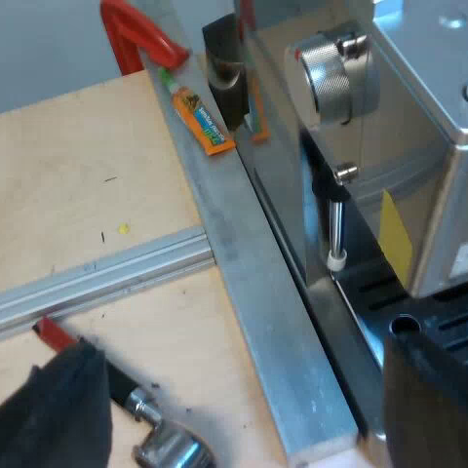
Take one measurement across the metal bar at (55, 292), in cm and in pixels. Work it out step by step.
Physical size: about 3.5 cm
Edges: (50, 277), (63, 315)
Size in pixels = sqrt((63 - 50)^2 + (315 - 277)^2) = 40 px
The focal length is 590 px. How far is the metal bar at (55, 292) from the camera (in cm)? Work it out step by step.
Distance from the camera = focal length * physical size / size in pixels = 590 * 3.5 / 40 = 51.6 cm
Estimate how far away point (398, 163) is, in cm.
21.4
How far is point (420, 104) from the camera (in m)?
0.182
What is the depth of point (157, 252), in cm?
51.9
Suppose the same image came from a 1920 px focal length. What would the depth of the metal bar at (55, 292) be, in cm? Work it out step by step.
Distance from the camera = focal length * physical size / size in pixels = 1920 * 3.5 / 40 = 168.0 cm
